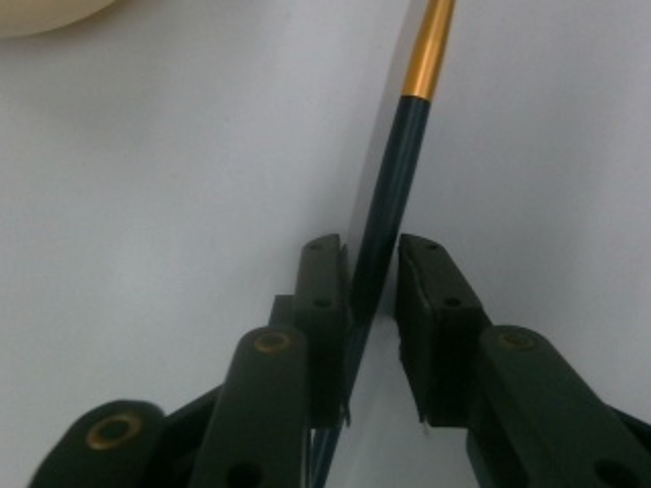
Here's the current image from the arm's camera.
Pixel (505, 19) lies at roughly 4.2 inches from the camera.
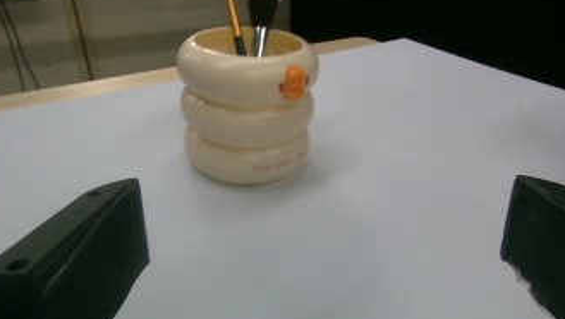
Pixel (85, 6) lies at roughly 51.4 inches from the camera.
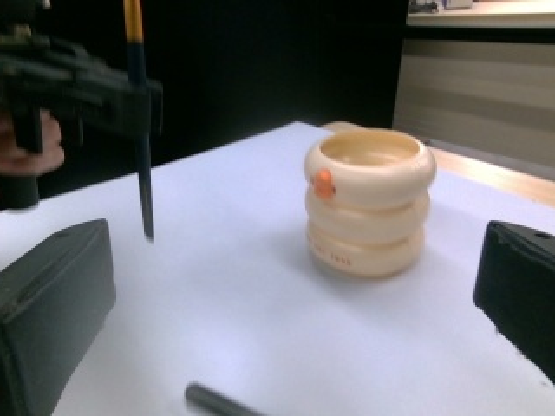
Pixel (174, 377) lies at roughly 9.7 inches from the camera.
